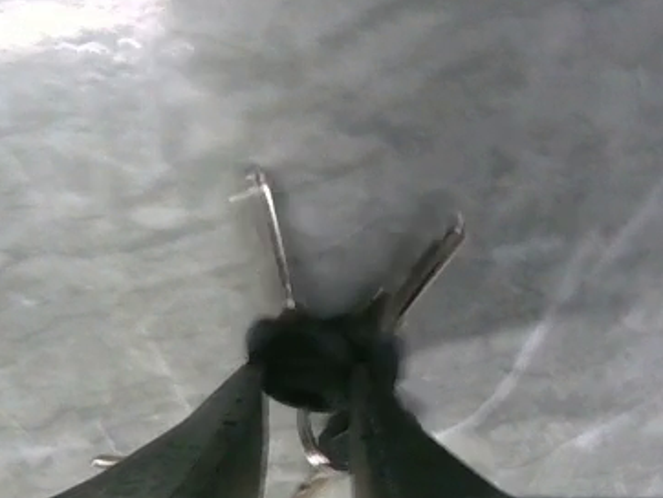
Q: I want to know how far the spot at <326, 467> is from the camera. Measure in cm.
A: 8.8 cm
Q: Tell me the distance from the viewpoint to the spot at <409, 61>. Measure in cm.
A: 11.3 cm
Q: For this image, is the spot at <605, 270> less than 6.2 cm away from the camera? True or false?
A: false
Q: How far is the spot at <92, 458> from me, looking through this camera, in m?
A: 0.177 m
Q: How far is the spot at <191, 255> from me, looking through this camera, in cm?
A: 13.7 cm
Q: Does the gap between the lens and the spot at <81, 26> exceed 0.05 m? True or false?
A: true
